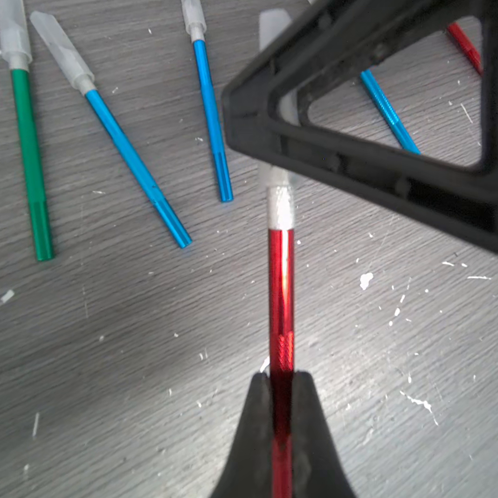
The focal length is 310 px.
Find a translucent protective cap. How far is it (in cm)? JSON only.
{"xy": [73, 66], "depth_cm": 16.6}
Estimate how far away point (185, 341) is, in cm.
16.5
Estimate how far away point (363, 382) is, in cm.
18.7
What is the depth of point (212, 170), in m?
0.185
